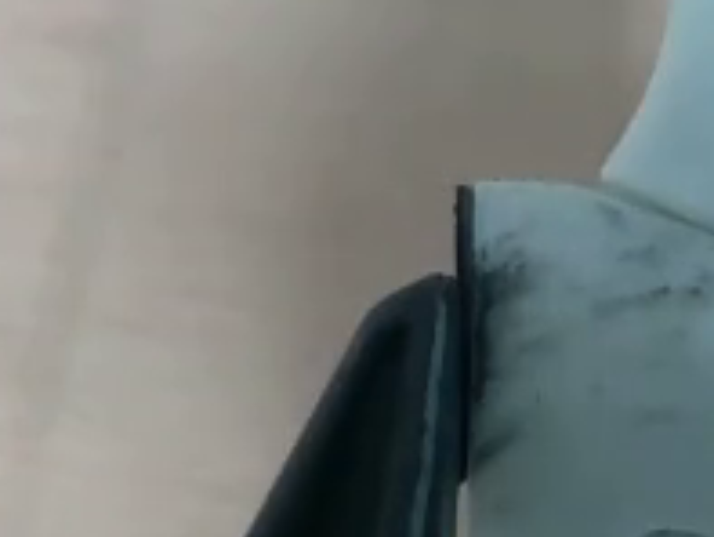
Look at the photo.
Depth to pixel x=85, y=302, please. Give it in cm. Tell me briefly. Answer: Seen from the camera, pixel x=85, y=302 lies at a depth of 24.5 cm.
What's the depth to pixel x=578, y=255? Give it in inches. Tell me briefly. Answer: Measured from the camera, pixel x=578, y=255 is 4.5 in away.
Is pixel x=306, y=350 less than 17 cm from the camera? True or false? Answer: False.
